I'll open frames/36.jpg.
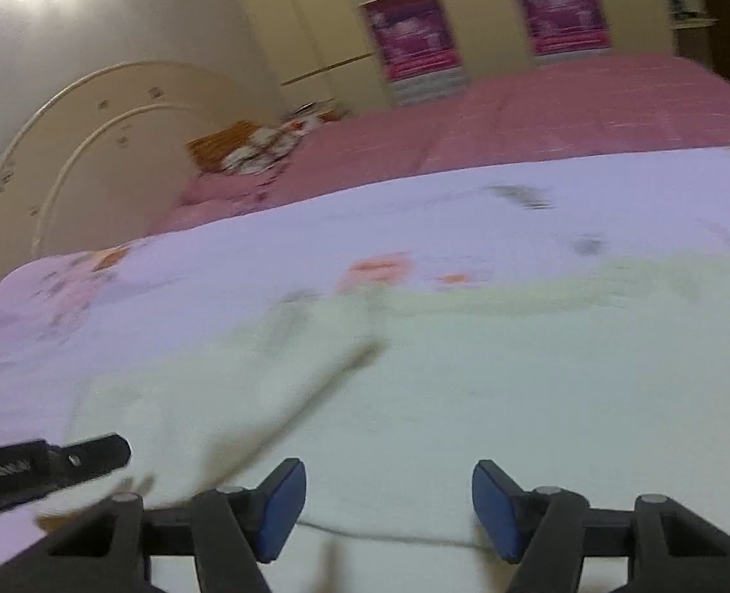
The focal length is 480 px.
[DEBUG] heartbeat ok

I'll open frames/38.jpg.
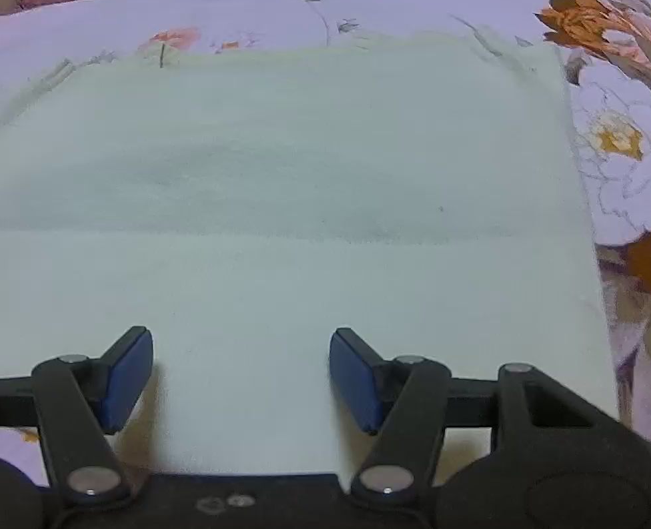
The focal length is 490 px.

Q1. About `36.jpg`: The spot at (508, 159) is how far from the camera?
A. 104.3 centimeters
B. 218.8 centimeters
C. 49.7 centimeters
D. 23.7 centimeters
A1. A

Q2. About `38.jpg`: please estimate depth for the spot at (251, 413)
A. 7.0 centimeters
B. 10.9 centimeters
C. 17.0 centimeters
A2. C

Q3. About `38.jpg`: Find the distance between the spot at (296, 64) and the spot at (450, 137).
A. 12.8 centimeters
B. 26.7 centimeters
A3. A

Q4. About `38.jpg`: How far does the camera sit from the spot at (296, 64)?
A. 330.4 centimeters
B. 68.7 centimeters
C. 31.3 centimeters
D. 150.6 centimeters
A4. C

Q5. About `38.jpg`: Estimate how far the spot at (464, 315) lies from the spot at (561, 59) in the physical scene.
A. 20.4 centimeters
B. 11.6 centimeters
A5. A

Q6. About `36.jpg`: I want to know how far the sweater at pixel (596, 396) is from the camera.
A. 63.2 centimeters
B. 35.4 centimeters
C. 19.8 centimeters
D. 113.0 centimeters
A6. C

